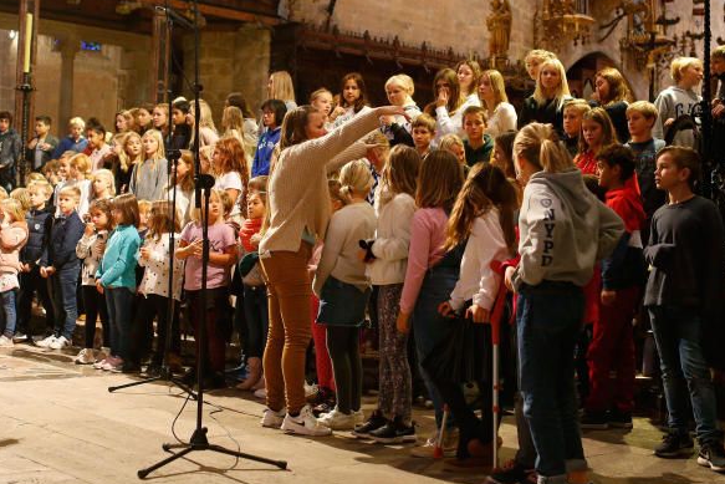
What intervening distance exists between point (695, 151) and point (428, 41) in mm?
13020

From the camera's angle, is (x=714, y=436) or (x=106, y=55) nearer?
(x=714, y=436)

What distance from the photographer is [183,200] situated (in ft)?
26.0

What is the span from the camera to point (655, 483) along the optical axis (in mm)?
4408

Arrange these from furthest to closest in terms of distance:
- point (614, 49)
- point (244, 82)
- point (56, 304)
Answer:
point (614, 49)
point (244, 82)
point (56, 304)

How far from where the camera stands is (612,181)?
17.8 ft

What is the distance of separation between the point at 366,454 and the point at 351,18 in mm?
12862

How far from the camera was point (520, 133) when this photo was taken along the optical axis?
422 cm

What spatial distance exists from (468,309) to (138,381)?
9.54 ft

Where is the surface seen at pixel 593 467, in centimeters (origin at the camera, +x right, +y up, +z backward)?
(102, -99, -469)

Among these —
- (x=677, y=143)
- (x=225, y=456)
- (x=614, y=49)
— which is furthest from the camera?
(x=614, y=49)

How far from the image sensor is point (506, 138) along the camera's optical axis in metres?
5.16

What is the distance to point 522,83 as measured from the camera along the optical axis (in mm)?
17665

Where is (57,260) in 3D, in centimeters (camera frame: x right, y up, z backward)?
(-248, -15, -834)

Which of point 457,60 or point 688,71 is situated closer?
point 688,71

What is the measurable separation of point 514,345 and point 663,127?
7.01 feet

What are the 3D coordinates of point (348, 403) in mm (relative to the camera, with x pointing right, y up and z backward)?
(-74, -842, -5465)

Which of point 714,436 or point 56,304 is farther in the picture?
point 56,304

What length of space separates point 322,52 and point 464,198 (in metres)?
11.7

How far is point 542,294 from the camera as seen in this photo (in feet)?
12.8

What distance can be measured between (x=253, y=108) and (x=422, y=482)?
12.1 meters

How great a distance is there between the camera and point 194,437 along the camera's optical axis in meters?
4.57

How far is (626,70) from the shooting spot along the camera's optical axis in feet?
71.3
